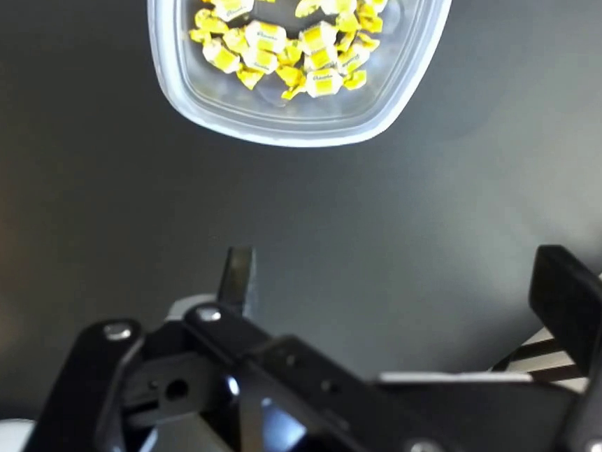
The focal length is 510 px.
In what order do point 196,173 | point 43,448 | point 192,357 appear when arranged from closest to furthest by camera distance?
1. point 43,448
2. point 192,357
3. point 196,173

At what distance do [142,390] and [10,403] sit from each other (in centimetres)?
53.6

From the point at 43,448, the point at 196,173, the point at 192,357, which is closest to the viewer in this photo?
the point at 43,448

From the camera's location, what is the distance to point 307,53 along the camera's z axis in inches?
14.28

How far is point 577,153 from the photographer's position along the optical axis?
45.9 centimetres

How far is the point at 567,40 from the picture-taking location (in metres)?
0.393

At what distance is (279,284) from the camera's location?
50.4 cm

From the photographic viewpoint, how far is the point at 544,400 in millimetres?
91

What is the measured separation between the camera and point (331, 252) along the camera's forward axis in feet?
1.599

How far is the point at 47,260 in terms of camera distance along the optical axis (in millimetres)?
440

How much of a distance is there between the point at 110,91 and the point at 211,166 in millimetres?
93

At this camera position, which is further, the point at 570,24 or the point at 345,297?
the point at 345,297

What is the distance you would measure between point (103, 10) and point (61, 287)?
0.824ft

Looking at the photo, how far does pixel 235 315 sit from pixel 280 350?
0.077 ft

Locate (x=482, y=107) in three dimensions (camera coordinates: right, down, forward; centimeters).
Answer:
(14.8, -9.6, 41.6)

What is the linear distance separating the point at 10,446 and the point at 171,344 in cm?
54.7

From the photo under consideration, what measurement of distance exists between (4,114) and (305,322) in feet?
1.103

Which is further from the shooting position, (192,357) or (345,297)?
(345,297)

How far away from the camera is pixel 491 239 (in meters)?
0.512

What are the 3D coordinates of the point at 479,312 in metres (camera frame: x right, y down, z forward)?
(0.203, 0.098, 0.583)

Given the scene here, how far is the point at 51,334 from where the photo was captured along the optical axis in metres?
0.494

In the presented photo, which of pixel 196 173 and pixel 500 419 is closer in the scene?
pixel 500 419

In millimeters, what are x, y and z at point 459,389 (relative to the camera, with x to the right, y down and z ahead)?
(29, 30, 94)
